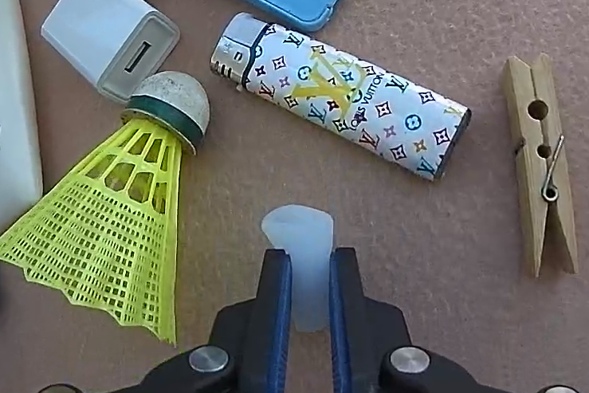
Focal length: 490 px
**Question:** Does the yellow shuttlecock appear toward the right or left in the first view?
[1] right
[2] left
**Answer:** [2] left

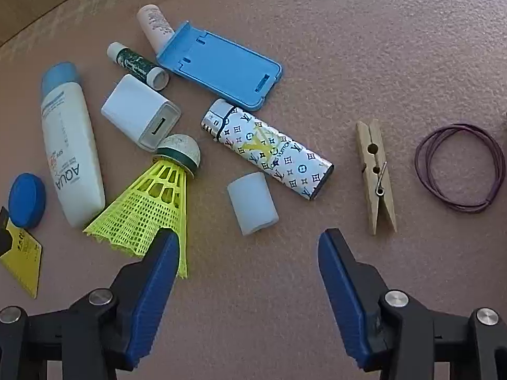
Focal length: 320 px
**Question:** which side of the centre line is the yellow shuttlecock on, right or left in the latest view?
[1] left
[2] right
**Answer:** [1] left

